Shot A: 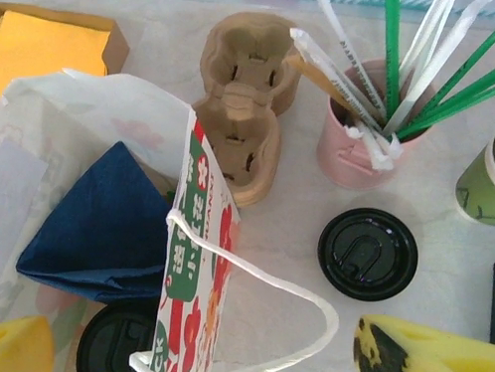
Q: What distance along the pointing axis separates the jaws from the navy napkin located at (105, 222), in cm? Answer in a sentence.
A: The navy napkin located at (105, 222) lies ahead of the gripper tips, along the gripper axis, by 19.9 cm.
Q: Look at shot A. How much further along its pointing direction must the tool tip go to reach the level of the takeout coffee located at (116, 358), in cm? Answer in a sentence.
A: Along where the gripper points, the separation between its tips and the takeout coffee located at (116, 358) is 14.6 cm.
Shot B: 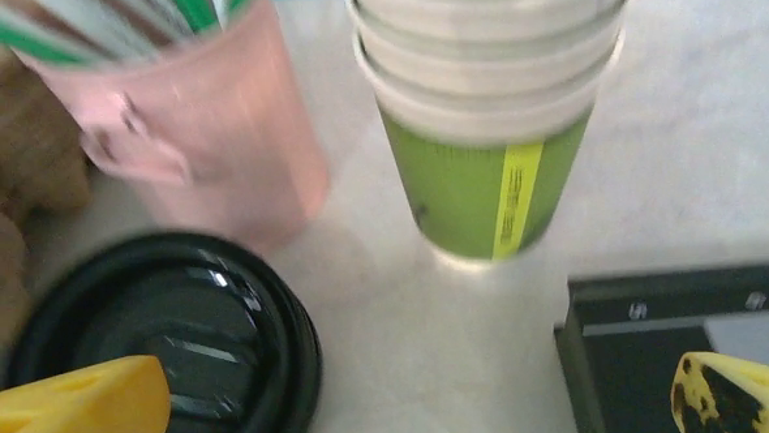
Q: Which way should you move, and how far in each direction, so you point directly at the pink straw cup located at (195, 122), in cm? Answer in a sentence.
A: To center the pink straw cup located at (195, 122) on the tool axis, the gripper moves 8.0 cm left and 1.2 cm up.
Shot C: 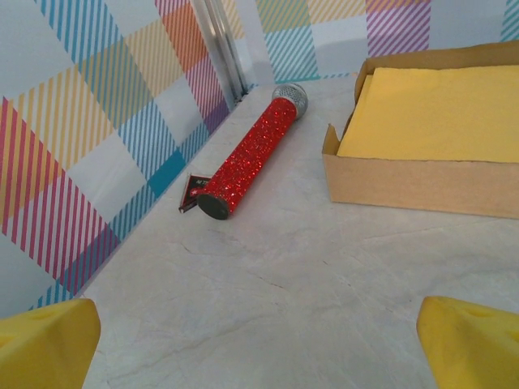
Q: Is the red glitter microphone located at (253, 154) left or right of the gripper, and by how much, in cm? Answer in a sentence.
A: Compared with the fingertips, the red glitter microphone located at (253, 154) sits off to the side by 0.2 cm left.
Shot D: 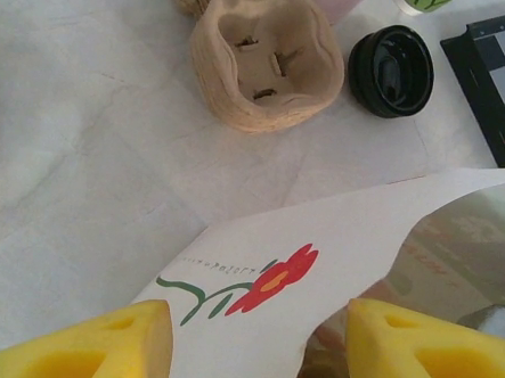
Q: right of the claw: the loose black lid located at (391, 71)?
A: yes
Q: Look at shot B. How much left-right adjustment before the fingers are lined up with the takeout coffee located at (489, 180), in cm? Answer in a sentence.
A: To be in line with the takeout coffee located at (489, 180), the fingertips should slide 2.5 cm right.
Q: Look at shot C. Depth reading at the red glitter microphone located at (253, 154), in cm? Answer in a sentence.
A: The z-distance from the camera to the red glitter microphone located at (253, 154) is 35.7 cm.
